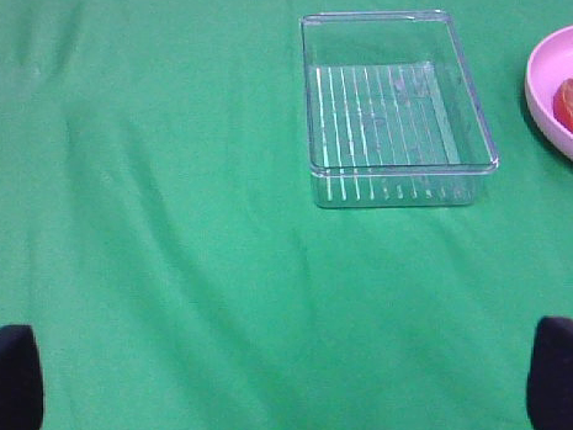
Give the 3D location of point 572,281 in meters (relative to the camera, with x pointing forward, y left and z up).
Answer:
(0.424, -0.197, -0.046)

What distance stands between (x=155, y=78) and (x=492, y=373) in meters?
0.378

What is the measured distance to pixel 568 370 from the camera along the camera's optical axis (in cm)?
10.8

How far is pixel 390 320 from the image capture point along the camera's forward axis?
0.404 meters

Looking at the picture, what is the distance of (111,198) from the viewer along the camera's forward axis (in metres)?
0.468

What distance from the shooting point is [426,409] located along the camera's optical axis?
0.367 meters

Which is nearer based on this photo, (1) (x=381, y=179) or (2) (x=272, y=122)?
(1) (x=381, y=179)

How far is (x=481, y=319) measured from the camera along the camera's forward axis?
0.405 metres

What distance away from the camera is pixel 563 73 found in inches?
21.72

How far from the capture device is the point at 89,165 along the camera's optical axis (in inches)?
19.25

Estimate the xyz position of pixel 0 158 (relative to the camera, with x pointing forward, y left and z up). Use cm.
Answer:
(49.4, 23.1, 4.6)

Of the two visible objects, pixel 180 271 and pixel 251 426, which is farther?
pixel 180 271

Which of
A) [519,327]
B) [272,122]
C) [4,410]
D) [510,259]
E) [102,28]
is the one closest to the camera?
[4,410]

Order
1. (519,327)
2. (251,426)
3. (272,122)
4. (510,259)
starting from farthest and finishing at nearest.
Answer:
1. (272,122)
2. (510,259)
3. (519,327)
4. (251,426)

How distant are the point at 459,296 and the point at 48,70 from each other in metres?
0.414

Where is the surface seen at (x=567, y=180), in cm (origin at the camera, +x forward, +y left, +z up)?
(48.2, -22.1, 2.7)

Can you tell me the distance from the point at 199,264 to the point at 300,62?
0.242 m

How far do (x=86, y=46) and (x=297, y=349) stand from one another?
0.375 m

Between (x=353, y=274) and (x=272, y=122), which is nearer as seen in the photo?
(x=353, y=274)

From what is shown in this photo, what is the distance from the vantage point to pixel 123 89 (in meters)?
0.549

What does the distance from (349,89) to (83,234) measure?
264 millimetres

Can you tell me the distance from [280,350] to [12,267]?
19.8 centimetres

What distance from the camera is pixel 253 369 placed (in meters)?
0.382
